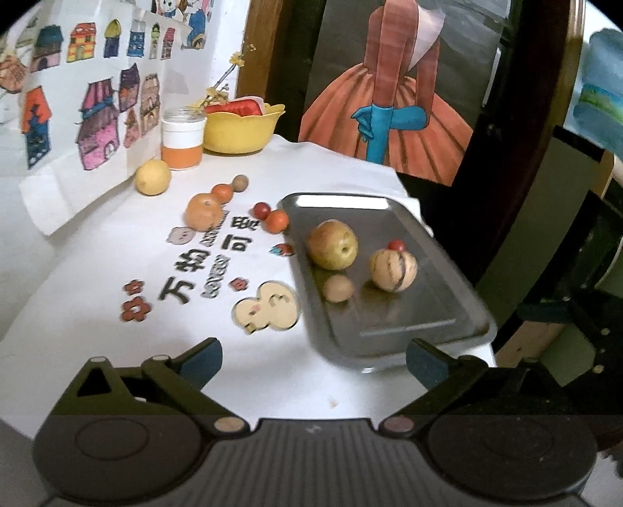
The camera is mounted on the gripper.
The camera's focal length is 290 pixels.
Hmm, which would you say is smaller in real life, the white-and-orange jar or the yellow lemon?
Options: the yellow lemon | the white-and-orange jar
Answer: the yellow lemon
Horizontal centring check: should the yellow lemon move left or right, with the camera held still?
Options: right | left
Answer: right
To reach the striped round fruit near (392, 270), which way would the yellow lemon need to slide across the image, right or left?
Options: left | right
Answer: right
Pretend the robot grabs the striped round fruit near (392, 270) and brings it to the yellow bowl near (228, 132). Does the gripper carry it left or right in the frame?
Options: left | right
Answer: left
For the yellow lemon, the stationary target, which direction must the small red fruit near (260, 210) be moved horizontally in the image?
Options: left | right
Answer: left
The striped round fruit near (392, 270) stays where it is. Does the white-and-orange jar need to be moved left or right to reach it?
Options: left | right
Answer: right
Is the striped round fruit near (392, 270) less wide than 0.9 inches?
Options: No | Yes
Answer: No
